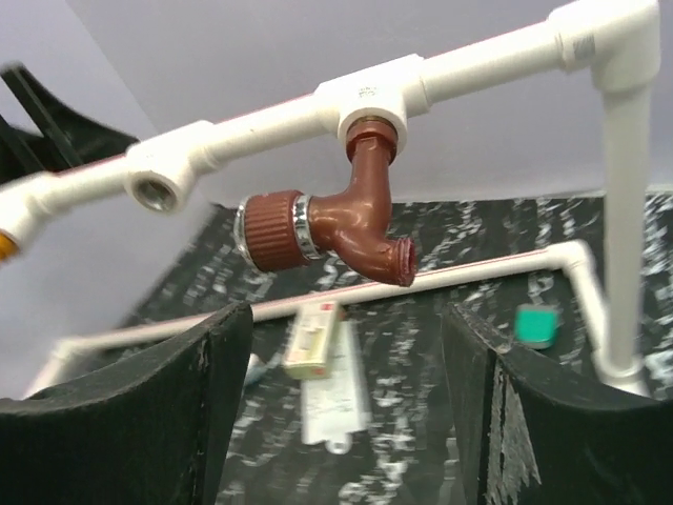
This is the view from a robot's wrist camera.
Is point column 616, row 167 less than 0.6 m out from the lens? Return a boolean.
true
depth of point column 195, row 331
0.115 m
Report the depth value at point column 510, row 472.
0.082 m
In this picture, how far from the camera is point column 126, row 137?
0.439 m
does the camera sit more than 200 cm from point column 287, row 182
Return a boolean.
false
